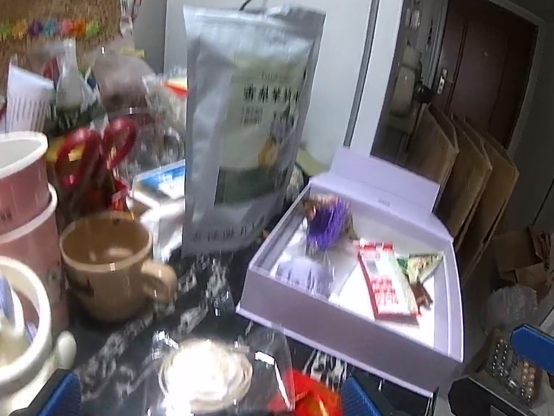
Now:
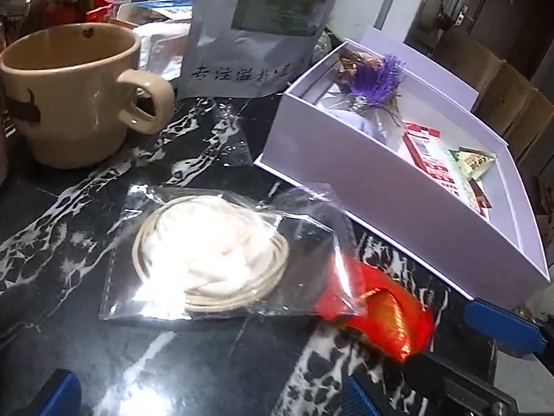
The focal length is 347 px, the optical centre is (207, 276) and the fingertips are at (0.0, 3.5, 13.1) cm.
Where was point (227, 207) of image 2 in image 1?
[215, 348]
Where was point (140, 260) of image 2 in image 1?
[163, 383]
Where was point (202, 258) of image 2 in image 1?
[199, 381]
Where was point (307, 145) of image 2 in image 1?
[269, 300]
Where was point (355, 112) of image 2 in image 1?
[309, 258]
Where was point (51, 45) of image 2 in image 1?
[91, 232]
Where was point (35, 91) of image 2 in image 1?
[90, 279]
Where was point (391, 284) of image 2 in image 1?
[321, 388]
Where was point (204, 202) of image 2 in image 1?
[200, 345]
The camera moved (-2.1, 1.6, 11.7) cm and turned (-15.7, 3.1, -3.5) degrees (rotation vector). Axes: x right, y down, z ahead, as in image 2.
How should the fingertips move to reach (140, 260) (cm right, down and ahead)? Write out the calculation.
Same point in image 1: (163, 383)
Lens distortion: too large to triangulate
Depth ≈ 16.5 cm
Right of the camera = (x − centre x) × depth / focal length = (140 − 207) × 16.5 / 347 = -3.2 cm
Down from the camera = (y − centre y) × depth / focal length = (260 − 276) × 16.5 / 347 = -0.8 cm
From the fingertips = (right, down, depth) − fingertips = (-3.2, -0.8, 16.5) − (0.0, 3.5, 13.1) = (-3.2, -4.3, 3.4) cm
Between the fingers? no
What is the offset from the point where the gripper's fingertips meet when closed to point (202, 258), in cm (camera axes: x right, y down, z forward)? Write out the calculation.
Same point in image 1: (199, 381)
Lens distortion: small
Corrected for the turn = (199, 381) rotated by (15.7, -3.1, 3.5) degrees = (178, 282)
Parallax in x = 178 − 202 = -24 px
Pixels from centre = 178 − 207 = -29 px
Depth = (focal length × move right − pixels from centre × move ahead) / parallax = (347 × (-2.1) − (-29) × 11.7) / (-24) = (-728.7 − (-339.3)) / (-24) = -389.4 / (-24) = 16.2 cm
Right of the camera = (x − centre x) × depth / focal length = (202 − 207) × 16.2 / 347 = -0.2 cm
Down from the camera = (y − centre y) × depth / focal length = (258 − 276) × 16.2 / 347 = -0.8 cm
From the fingertips = (right, down, depth) − fingertips = (-0.2, -0.8, 16.2) − (0.0, 3.5, 13.1) = (-0.2, -4.3, 3.1) cm
Between the fingers? no
